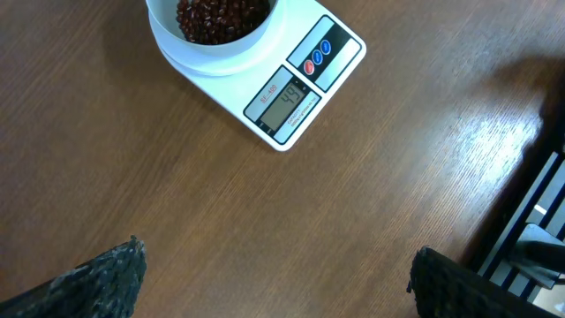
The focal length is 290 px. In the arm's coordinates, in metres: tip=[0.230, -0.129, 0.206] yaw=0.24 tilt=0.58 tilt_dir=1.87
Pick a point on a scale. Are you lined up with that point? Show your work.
Scale: pixel (274, 84)
Going straight down, the gripper lands at: (288, 214)
Gap right in the picture ≈ -0.017 m
Gap up in the picture ≈ 0.137 m
Picture right, in the arm's axes = (cos(yaw), sin(yaw)) = (cos(0.24), sin(0.24)) = (0.971, 0.238)
Picture up, in the arm's axes = (-sin(yaw), cos(yaw)) = (-0.238, 0.971)
Move = gap right · picture right + gap up · picture up = -0.017 · (0.971, 0.238) + 0.137 · (-0.238, 0.971) = (-0.049, 0.129) m
Goal = tip + move = (0.230, -0.129) + (-0.049, 0.129) = (0.181, 0.000) m
Distance to move = √((-0.049)² + 0.129²) = 0.138 m
Lined up (within 0.02 m)? 0.138 ≥ 0.02, so no
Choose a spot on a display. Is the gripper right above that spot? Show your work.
Display: pixel (291, 96)
Going straight down, the gripper lands at: (288, 214)
Gap right in the picture ≈ 0.002 m
Gap up in the picture ≈ 0.125 m
Picture right, in the arm's axes = (cos(yaw), sin(yaw)) = (cos(0.24), sin(0.24)) = (0.971, 0.238)
Picture up, in the arm's axes = (-sin(yaw), cos(yaw)) = (-0.238, 0.971)
Move = gap right · picture right + gap up · picture up = 0.002 · (0.971, 0.238) + 0.125 · (-0.238, 0.971) = (-0.028, 0.122) m
Goal = tip + move = (0.230, -0.129) + (-0.028, 0.122) = (0.202, -0.007) m
Distance to move = √((-0.028)² + 0.122²) = 0.125 m
Lined up (within 0.02 m)? 0.125 ≥ 0.02, so no
